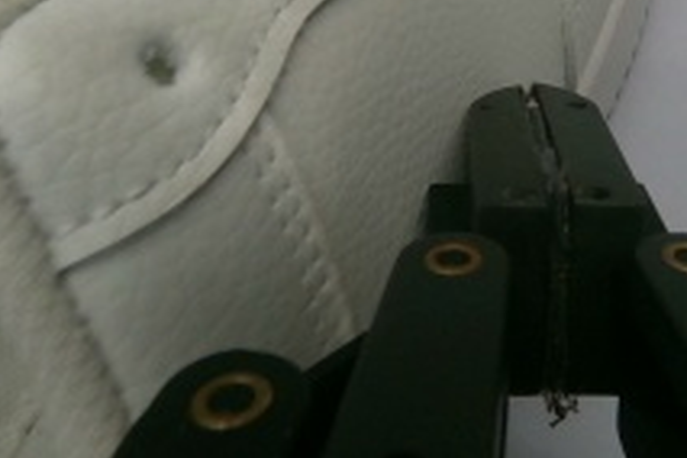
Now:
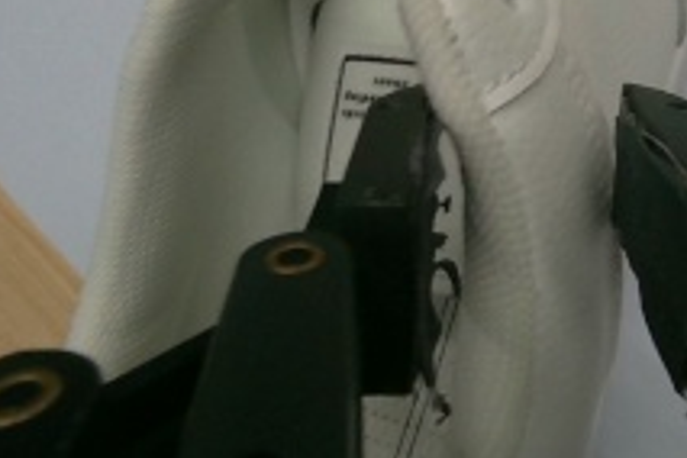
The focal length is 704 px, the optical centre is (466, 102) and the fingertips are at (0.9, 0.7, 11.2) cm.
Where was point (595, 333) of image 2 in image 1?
[44, 238]
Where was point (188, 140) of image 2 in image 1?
out of view
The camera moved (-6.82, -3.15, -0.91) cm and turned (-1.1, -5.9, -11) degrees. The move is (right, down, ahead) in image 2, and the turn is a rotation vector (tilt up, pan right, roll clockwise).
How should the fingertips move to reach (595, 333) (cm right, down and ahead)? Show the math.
Same point in image 1: (44, 238)
Lens distortion: small
Corrected for the turn = (44, 238) rotated by (1.1, 5.9, 11) degrees = (122, 146)
Parallax in x = 122 - 595 = -473 px
Pixels from centre = 122 - 466 = -344 px
Depth = (focal length * move right - pixels from centre * move ahead) / parallax = (704 * (-6.82) - (-344) * (-0.91)) / (-473) = (-4801.28 - 313.04) / (-473) = -5114.32 / (-473) = 10.8 cm
Right of the camera = (x - centre x) * depth / focal length = (595 - 466) * 10.8 / 704 = 2.0 cm
Down from the camera = (y - centre y) * depth / focal length = (333 - 102) * 10.8 / 704 = 3.5 cm
From the fingertips = (right, down, depth) - fingertips = (2.0, 3.5, 10.8) - (0.9, 0.7, 11.2) = (1.1, 2.8, -0.4) cm
Between the fingers? no
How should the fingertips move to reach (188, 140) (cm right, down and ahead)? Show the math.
Same point in image 1: out of view, so can't triangulate
Estimated depth: about 12.1 cm
Right of the camera = (x - centre x) * depth / focal length = (188 - 466) * 12.1 / 704 = -4.8 cm
Down from the camera = (y - centre y) * depth / focal length = (140 - 102) * 12.1 / 704 = 0.7 cm
From the fingertips = (right, down, depth) - fingertips = (-4.8, 0.7, 12.1) - (0.9, 0.7, 11.2) = (-5.7, 0.0, 0.9) cm
Between the fingers? no
